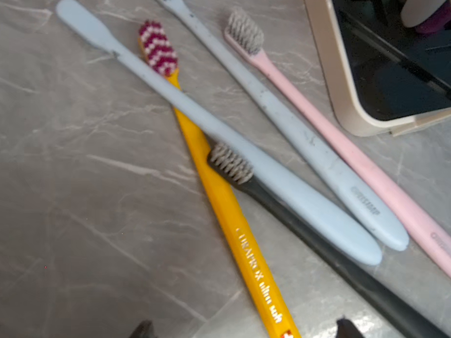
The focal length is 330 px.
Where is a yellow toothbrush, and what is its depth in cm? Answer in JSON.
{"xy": [246, 245], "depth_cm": 14.7}
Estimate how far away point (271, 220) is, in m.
0.161
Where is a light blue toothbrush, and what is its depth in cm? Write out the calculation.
Pixel: (256, 162)
Edge pixels: (59, 2), (380, 261)
Size in pixels = √((380 − 59)² + (261 − 2)²) = 412 px
Physical size ≈ 18.3 cm
Distance = focal length × physical size ÷ size in pixels = 330 × 18.3 ÷ 412 = 14.7 cm
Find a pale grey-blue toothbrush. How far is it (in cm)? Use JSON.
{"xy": [270, 109], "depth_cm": 16.2}
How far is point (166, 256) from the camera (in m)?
0.148
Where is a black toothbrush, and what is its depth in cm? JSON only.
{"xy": [346, 272], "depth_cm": 15.5}
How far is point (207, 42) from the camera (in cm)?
16.2
